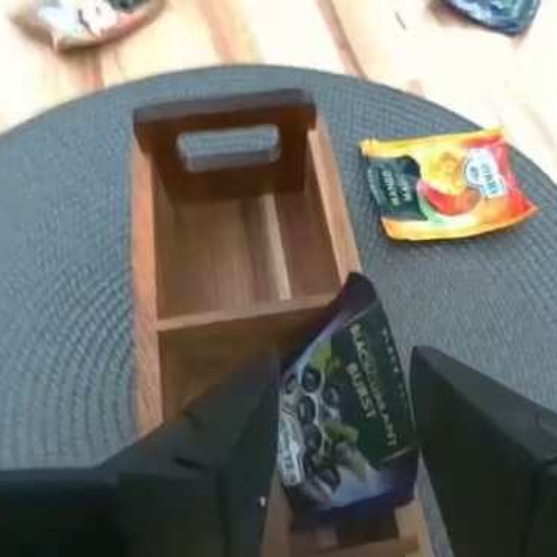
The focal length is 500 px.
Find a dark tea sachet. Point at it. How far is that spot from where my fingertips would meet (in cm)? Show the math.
Where the fingertips would meet: pixel (350, 367), depth: about 10.9 cm
Dark tea sachet: pixel (348, 455), depth: about 14.7 cm
Forward = object depth - fingertip depth = 14.7 - 10.9 = 3.8 cm
Right of the fingertips: about 0.3 cm
Down from the fingertips: about 3.3 cm
Straight-line distance = sqrt(forward^2 + right^2 + down^2) = sqrt(3.8^2 + 0.3^2 + 3.3^2) = 5.0 cm
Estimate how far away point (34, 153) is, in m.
0.257
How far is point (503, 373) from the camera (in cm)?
20.8
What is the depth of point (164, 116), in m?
0.188
